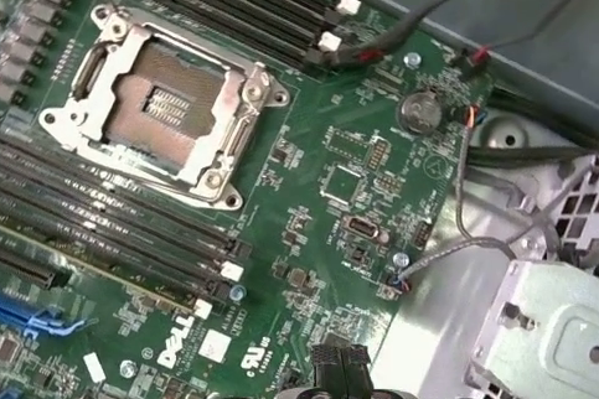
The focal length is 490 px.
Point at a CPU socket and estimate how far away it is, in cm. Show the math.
Pixel: (164, 105)
Edge pixels: (79, 69), (245, 144)
Apparent size = sqrt((245 - 79)^2 + (144 - 69)^2) = 182 px
True size: about 8.4 cm
Depth = focal length * true size / apparent size = 490 * 8.4 / 182 = 22.6 cm
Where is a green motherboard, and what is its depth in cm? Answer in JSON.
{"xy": [342, 188], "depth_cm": 24.2}
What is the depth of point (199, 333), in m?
0.233
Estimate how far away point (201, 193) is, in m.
0.232
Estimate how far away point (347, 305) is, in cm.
24.1
